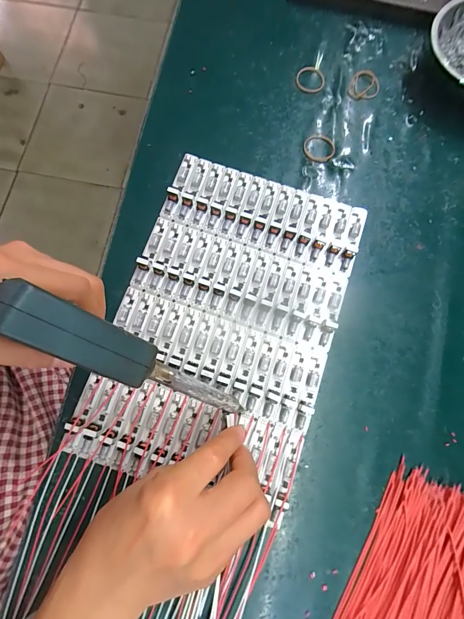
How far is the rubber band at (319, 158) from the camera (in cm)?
30.9
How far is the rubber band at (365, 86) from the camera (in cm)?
33.0
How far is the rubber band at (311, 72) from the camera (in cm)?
32.2
